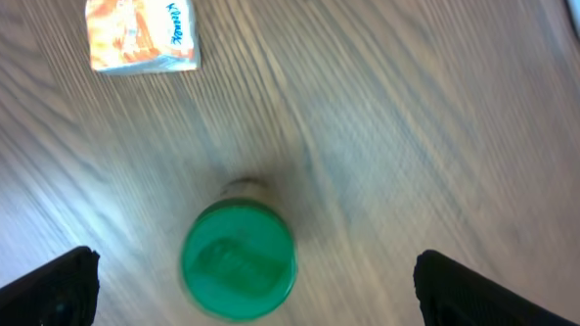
(1) Which way should a wrist camera swing, right or left, to re-center its view from the green lid at (238, 260) to the orange tissue pack at (142, 23)?
Solution: left
(2) Reading this photo right to left, which comes first, the green lid at (238, 260) or the orange tissue pack at (142, 23)?
Solution: the green lid
(3) Scanning this photo from top to bottom, which do you reach first, the orange tissue pack at (142, 23) or the green lid at (238, 260)?
Solution: the orange tissue pack
